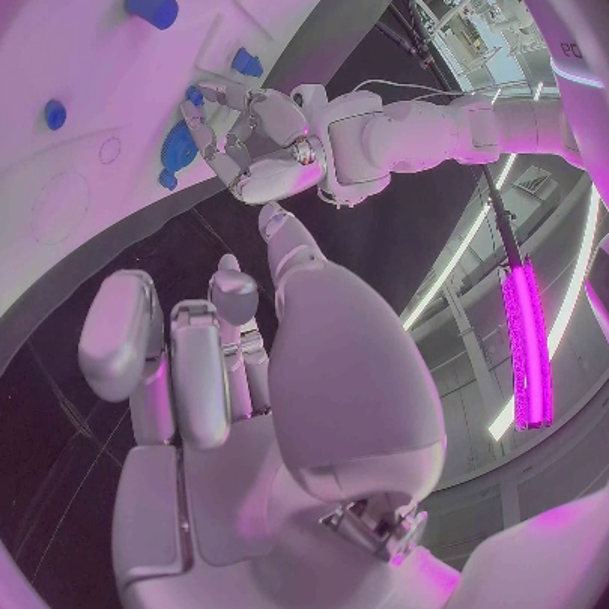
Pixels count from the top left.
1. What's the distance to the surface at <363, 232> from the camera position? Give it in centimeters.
111.0 centimeters
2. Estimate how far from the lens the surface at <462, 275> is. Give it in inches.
101.5 inches
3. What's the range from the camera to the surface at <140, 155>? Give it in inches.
6.0 inches
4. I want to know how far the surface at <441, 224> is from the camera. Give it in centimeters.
114.4 centimeters
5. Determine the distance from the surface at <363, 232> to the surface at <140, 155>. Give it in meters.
1.106 meters
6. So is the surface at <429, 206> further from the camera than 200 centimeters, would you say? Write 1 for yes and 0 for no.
0
